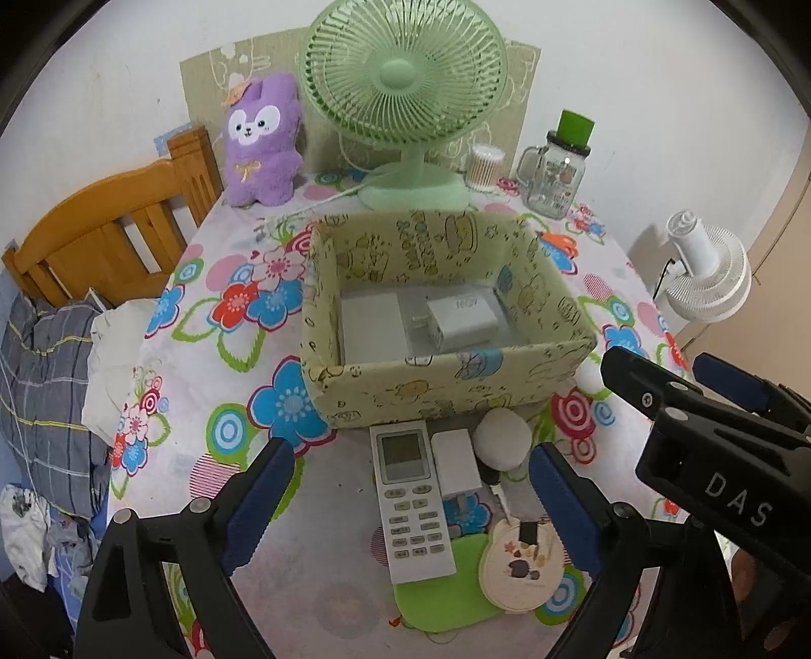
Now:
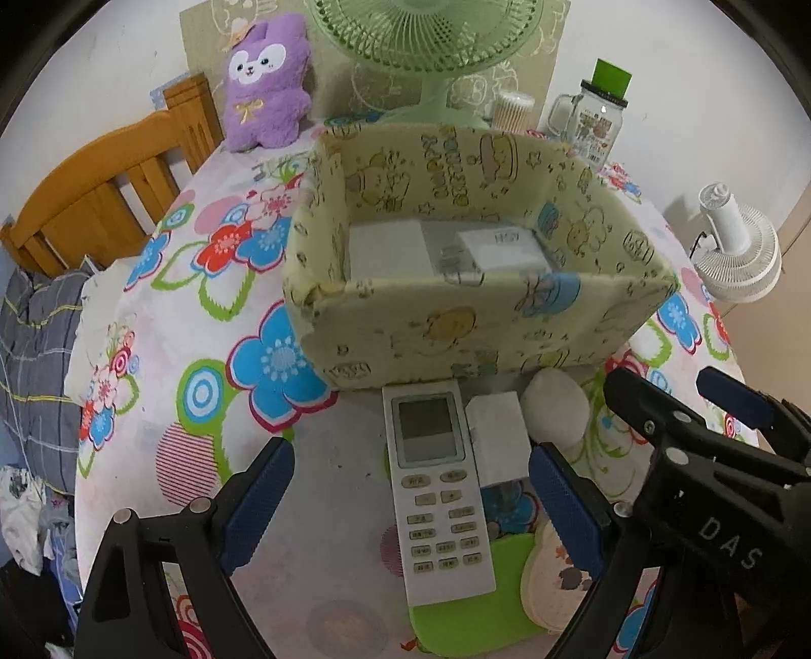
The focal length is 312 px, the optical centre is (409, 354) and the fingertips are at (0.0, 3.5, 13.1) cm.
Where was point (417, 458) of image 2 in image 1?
[396, 477]
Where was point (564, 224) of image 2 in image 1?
[516, 286]
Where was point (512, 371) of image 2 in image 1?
[468, 411]
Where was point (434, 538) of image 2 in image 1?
[408, 533]
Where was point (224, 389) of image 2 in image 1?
[247, 427]
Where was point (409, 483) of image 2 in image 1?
[390, 494]
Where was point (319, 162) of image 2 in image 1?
[316, 255]
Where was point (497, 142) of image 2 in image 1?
[459, 221]
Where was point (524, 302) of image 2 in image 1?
[461, 372]
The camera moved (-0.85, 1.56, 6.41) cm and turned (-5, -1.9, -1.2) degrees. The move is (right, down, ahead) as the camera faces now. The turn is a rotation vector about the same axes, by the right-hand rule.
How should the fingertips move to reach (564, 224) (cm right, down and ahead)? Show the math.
Same point in image 1: (516, 286)
Lens distortion: too large to triangulate
Depth by eye ≈ 21.0 cm
Right of the camera ≈ 12.3 cm
Down from the camera ≈ -10.3 cm
From the fingertips = (right, down, depth) − fingertips = (12.3, -10.3, 21.0) − (0.0, 3.5, 13.1) = (12.3, -13.8, 7.9) cm
Between the fingers? no
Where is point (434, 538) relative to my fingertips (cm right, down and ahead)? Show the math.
Same point in image 1: (408, 533)
Lens distortion: too large to triangulate
Depth by eye ≈ 13.1 cm
Right of the camera ≈ 1.2 cm
Down from the camera ≈ 8.8 cm
From the fingertips = (right, down, depth) − fingertips = (1.2, 8.8, 13.1) − (0.0, 3.5, 13.1) = (1.2, 5.3, 0.0) cm
Between the fingers? no
